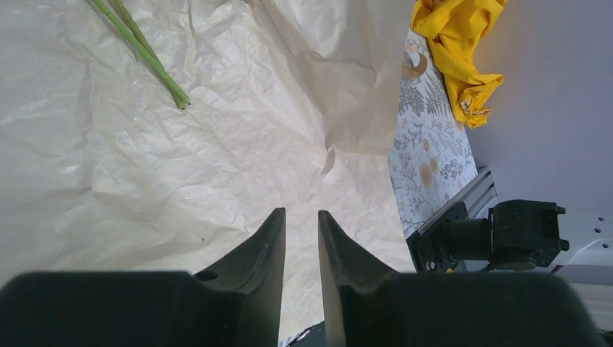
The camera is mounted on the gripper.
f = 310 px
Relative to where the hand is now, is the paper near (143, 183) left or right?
left
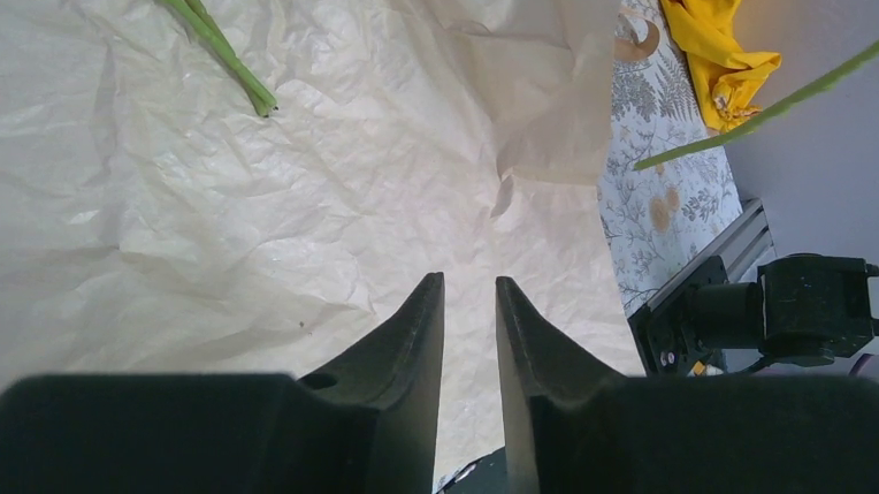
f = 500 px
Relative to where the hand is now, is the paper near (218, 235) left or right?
left
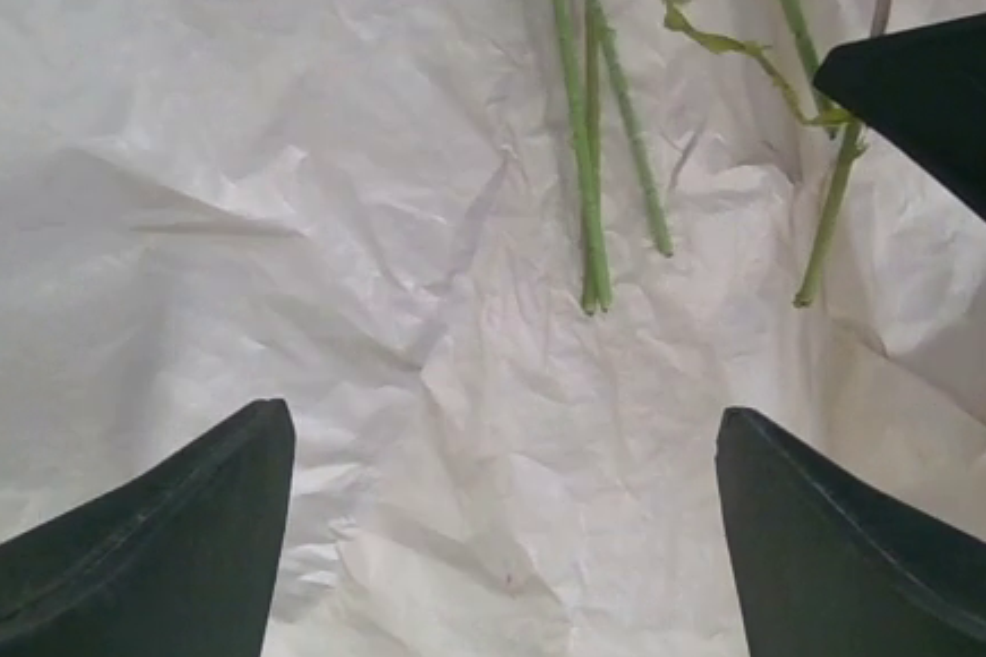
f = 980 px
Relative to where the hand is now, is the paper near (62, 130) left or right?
left
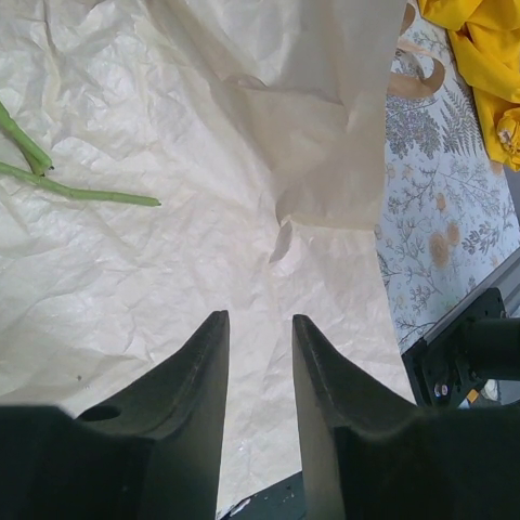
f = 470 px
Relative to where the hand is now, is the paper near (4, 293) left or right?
left
